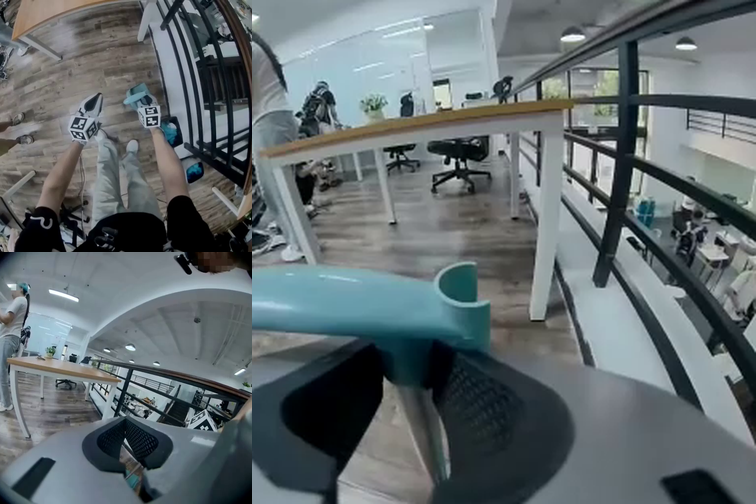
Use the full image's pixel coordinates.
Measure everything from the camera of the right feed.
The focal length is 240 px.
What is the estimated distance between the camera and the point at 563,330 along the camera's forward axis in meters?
0.96

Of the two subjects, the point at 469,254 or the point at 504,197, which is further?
the point at 504,197

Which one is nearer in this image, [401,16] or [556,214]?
[556,214]

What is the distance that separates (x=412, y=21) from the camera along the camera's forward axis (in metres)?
2.59

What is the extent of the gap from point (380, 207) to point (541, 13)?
6.26 metres

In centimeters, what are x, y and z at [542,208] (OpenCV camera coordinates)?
(11.7, -12.6, 74.7)

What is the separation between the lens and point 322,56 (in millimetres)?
2545

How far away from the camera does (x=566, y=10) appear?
4414mm

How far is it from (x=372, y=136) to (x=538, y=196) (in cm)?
150.5

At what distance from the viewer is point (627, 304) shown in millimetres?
956

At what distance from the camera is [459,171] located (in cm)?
237.2

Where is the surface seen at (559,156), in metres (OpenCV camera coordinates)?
(0.160, -0.250, 0.646)

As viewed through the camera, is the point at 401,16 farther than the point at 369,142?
Yes

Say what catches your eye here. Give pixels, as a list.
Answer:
- teal handle (332,298)

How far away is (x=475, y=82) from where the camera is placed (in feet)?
18.02

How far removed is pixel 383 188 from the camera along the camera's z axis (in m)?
1.53

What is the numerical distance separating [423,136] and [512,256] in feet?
2.92

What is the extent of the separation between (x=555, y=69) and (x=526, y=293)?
1214mm
